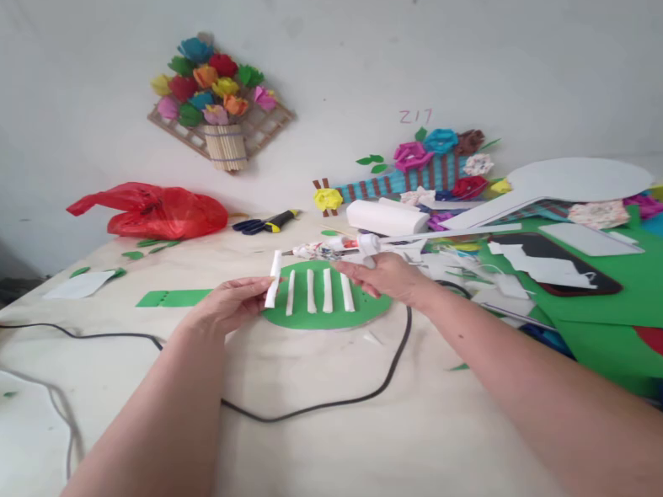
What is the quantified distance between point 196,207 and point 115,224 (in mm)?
211

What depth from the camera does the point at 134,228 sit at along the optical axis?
0.55m

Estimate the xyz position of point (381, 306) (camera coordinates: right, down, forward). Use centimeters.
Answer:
(6.8, 10.5, 36.8)

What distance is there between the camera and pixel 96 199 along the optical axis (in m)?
0.55

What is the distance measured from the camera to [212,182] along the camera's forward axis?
0.67 metres

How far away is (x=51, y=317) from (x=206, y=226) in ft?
1.15

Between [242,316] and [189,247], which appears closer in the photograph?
[242,316]

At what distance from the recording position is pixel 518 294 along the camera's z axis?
0.36 metres

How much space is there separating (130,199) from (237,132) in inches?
12.70

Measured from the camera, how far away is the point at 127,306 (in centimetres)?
36.6

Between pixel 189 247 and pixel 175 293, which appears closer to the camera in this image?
pixel 175 293

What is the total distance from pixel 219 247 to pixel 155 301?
20.3cm

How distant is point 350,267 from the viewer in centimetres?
29.2

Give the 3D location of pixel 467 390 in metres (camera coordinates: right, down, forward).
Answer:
(0.130, 0.183, 0.262)

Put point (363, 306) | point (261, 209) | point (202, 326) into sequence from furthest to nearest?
1. point (261, 209)
2. point (363, 306)
3. point (202, 326)

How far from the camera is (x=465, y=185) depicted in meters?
0.64

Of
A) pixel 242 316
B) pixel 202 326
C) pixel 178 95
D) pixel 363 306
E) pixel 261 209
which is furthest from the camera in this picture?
pixel 261 209

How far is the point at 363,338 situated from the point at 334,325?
0.04 meters

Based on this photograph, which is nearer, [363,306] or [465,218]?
[363,306]

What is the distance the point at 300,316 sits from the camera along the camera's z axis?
0.34 metres

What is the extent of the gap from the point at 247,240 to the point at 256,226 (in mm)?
77

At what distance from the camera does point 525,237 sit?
46.5 centimetres

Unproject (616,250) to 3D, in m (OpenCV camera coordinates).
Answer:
(0.399, 0.005, 0.426)
